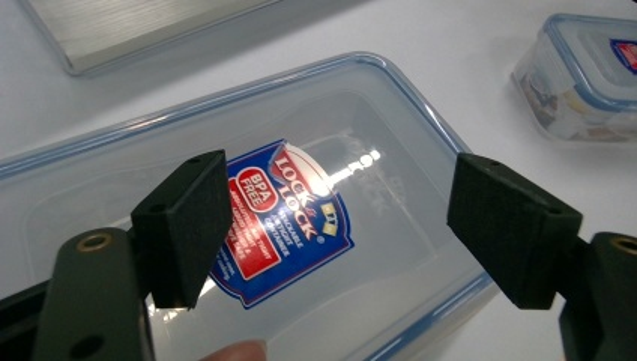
Question: For the log: distance between the large lid located at column 316, row 187 and the spot at column 326, row 122? I need it in centimeters. Just the number.
Answer: 5.8

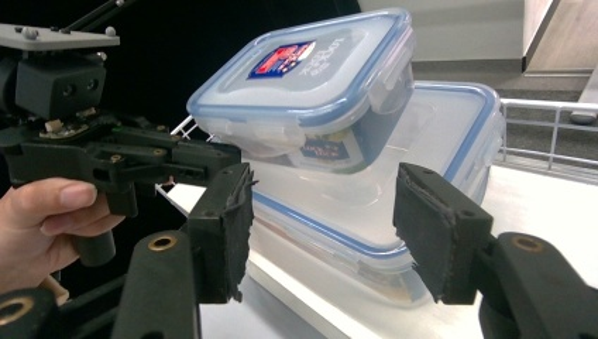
Question: For the log: distance between the small container located at column 310, row 78 and the large container located at column 436, row 141? I need it in centimeters. Just the number.
Answer: 7.5

